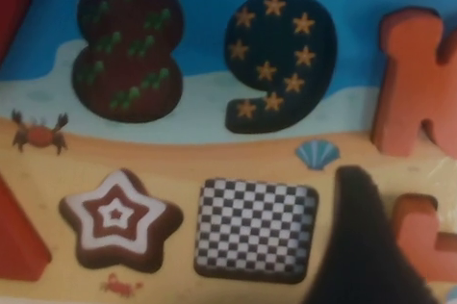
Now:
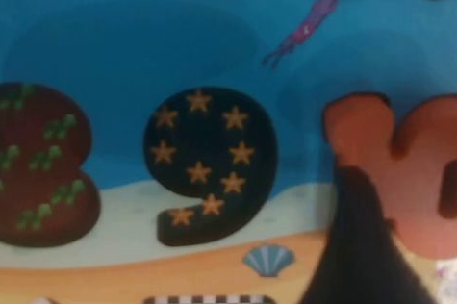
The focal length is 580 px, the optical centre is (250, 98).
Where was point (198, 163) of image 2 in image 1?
[266, 62]
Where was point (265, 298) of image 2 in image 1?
[308, 191]
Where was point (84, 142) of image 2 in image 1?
[175, 32]
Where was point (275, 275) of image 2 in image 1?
[321, 168]
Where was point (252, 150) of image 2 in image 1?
[314, 55]
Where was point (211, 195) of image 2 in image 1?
[273, 93]
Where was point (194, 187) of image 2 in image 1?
[261, 83]
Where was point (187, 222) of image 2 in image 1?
[249, 116]
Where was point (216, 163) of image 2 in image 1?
[282, 63]
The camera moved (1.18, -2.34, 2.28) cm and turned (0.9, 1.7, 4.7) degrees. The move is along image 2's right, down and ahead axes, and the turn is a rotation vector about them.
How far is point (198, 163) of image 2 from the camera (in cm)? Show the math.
Same point in image 1: (266, 62)
Lens distortion: small
Corrected for the turn = (266, 62) rotated by (-0.9, -1.7, -4.7) degrees = (246, 71)
Parallax in y = 71 − 163 = -92 px
Pixels from centre = 71 − 98 = -27 px
Depth = (focal length × move down − pixels from centre × move ahead) ÷ parallax = (580 × (-2.34) − (-27) × 2.28) ÷ (-92) = (-1357.2 − (-61.56)) ÷ (-92) = -1295.64 ÷ (-92) = 14.1 cm
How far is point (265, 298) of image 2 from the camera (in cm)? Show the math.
Same point in image 1: (308, 191)
Lens distortion: small
Corrected for the turn = (308, 191) rotated by (-0.9, -1.7, -4.7) degrees = (299, 196)
Parallax in y = 196 − 298 = -102 px
Pixels from centre = 196 − 98 = 98 px
Depth = (focal length × move down − pixels from centre × move ahead) ÷ parallax = (580 × (-2.34) − 98 × 2.28) ÷ (-102) = (-1357.2 − 223.44) ÷ (-102) = -1580.64 ÷ (-102) = 15.5 cm
